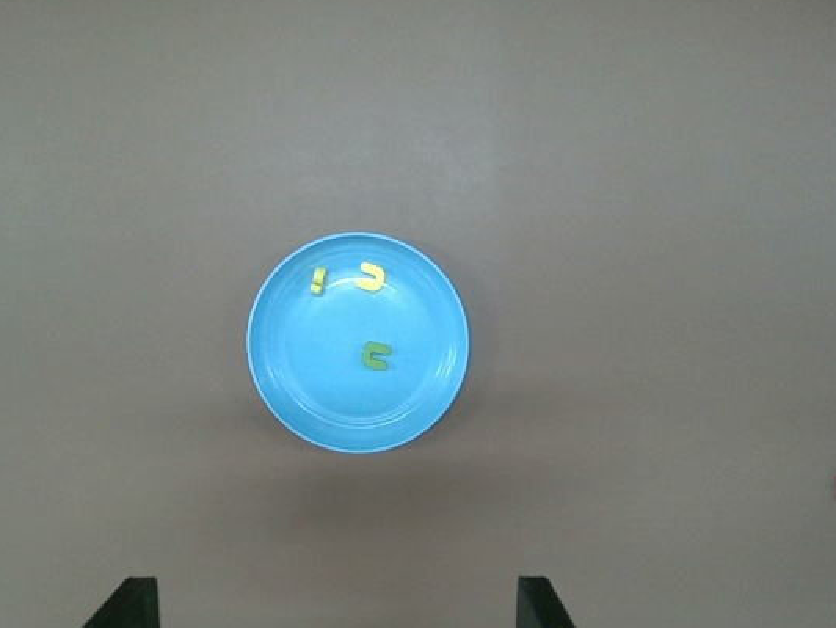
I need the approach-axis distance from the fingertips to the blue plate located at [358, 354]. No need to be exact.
Only counting the approach direction, the blue plate located at [358, 354] is forward of the fingertip plane by 16 in.

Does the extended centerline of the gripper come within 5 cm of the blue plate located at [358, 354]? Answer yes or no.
yes

